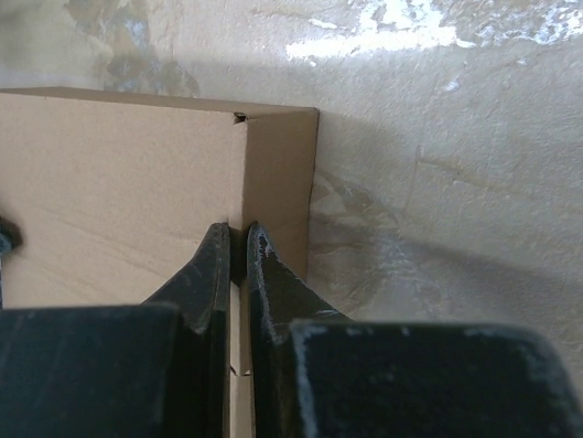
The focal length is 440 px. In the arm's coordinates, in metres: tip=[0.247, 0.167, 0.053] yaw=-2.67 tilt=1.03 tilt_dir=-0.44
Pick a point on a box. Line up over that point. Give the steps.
Box: at (111, 183)
Going straight down, the gripper lands at: (292, 219)
Error right in the image ~ -0.060 m
Error up in the image ~ 0.012 m
Image right, in the arm's axes = (cos(yaw), sin(yaw)) = (cos(-2.67), sin(-2.67)) = (-0.891, -0.454)
Image up, in the arm's axes = (-sin(yaw), cos(yaw)) = (0.454, -0.891)
Move = error right * image right + error up * image up = -0.060 * (-0.891, -0.454) + 0.012 * (0.454, -0.891) = (0.059, 0.017) m
New position = tip + move = (0.247, 0.167) + (0.059, 0.017) = (0.306, 0.184) m
Length of the move = sqrt(0.059**2 + 0.017**2) = 0.061 m
Already lined up (within 0.02 m)? 0.061 >= 0.02, so no
